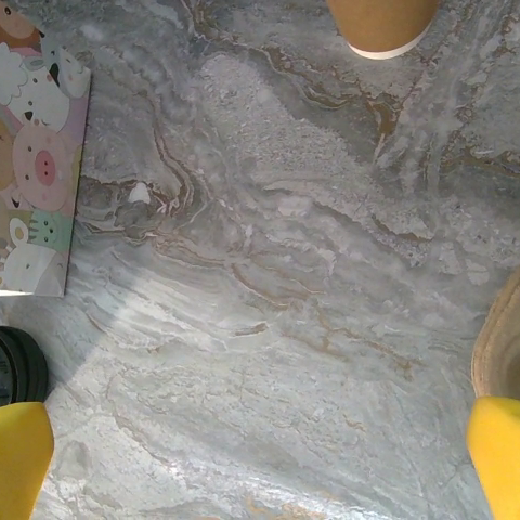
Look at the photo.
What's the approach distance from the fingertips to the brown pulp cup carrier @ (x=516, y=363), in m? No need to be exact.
0.09 m
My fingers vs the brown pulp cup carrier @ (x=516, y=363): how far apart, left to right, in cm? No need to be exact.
12 cm to the right
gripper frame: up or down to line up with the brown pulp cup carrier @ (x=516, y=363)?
down
